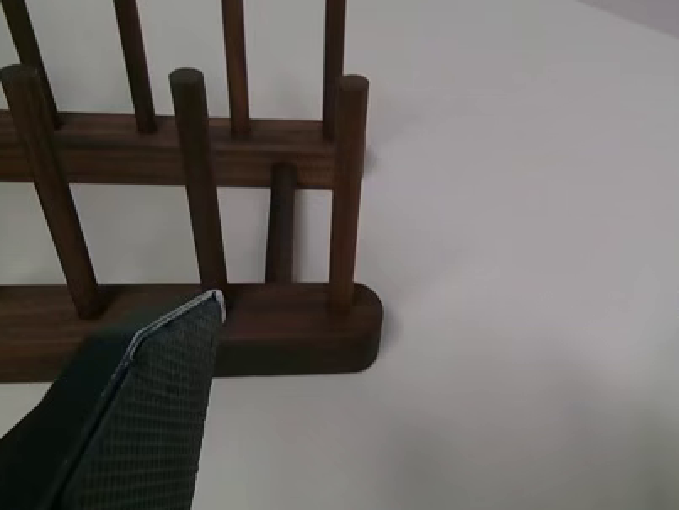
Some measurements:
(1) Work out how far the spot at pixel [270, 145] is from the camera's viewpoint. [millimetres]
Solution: The spot at pixel [270, 145] sits about 274 millimetres away.
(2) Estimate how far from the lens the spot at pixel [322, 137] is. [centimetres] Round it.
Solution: Maybe 28 centimetres.
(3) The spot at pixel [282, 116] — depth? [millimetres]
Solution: It's 324 millimetres away.
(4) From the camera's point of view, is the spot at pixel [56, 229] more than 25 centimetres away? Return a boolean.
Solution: false
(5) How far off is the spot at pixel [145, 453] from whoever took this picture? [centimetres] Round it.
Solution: 7 centimetres or so.
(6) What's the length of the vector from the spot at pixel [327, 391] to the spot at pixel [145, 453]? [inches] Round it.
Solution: Somewhere around 5 inches.
